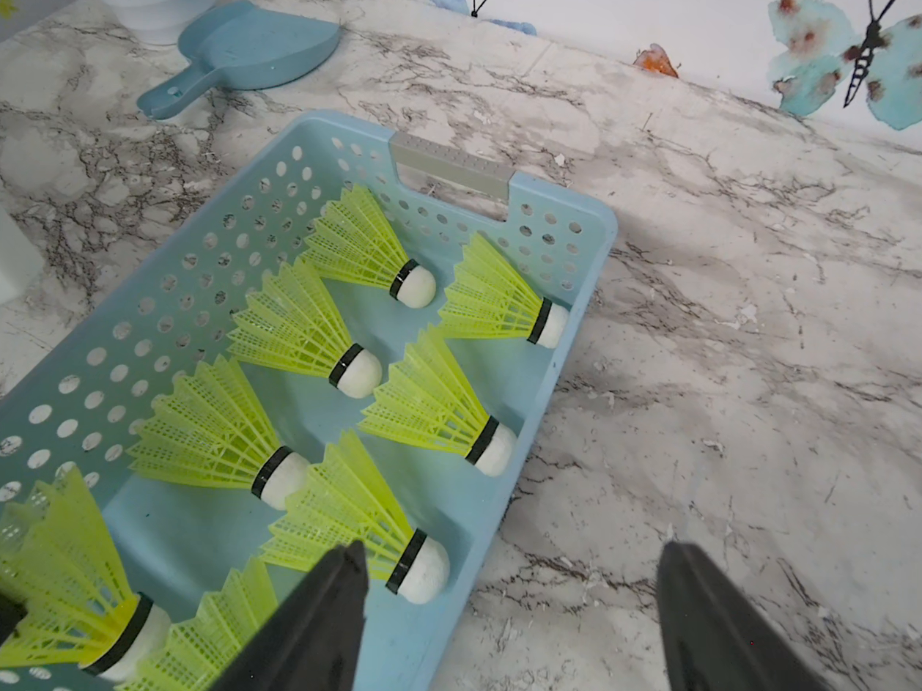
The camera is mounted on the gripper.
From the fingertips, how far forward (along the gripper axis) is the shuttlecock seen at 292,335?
Close to 174 millimetres.
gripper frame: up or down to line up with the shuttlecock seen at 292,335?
Move the gripper down.
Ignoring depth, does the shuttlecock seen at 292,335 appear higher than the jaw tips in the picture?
Yes.
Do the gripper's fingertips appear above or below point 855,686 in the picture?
The gripper's fingertips appear above point 855,686 in the picture.
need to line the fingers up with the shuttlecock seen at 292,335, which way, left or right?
Left, no doubt.
